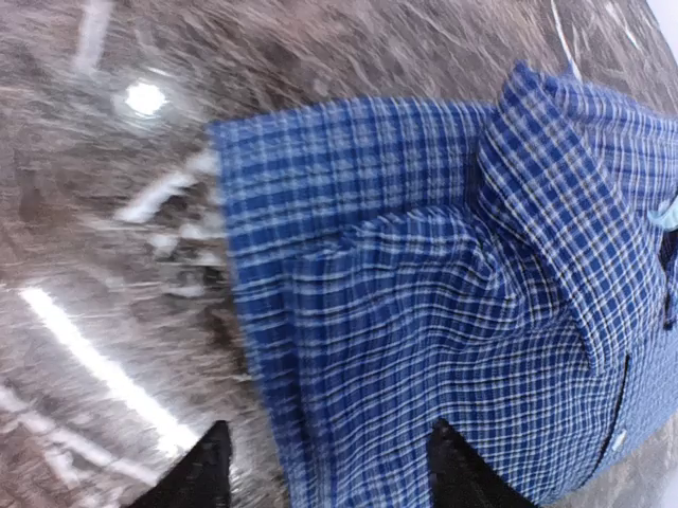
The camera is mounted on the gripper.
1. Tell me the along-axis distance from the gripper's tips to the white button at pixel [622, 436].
~1.4 centimeters
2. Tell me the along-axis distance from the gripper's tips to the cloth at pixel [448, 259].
~2.8 centimeters
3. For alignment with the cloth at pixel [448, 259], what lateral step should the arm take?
3.4 centimeters right
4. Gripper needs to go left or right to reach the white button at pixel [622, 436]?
Right
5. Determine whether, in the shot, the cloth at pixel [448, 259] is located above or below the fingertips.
Above
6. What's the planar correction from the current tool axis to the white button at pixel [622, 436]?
15.2 centimeters right, then 5.4 centimeters down
